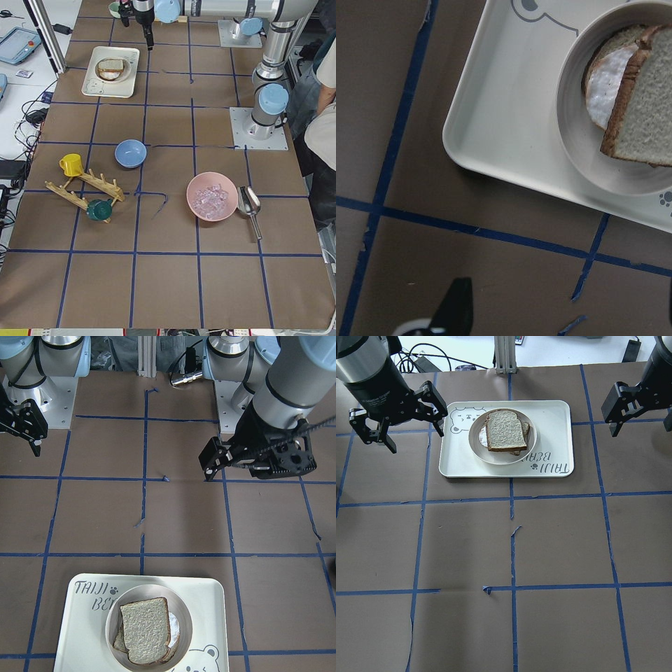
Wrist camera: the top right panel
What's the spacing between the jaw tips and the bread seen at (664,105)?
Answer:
~22.4 cm
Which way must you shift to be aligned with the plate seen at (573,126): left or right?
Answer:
right
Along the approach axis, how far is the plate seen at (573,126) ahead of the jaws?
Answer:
~22.1 cm
